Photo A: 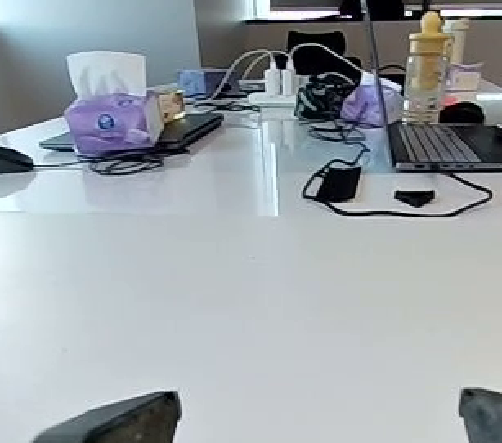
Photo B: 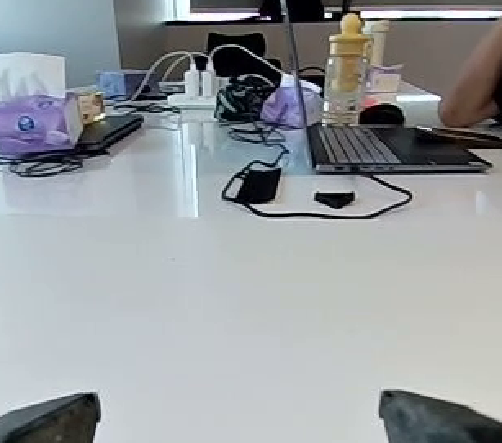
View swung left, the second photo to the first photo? yes
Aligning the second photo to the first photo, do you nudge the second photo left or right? right
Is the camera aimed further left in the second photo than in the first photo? no
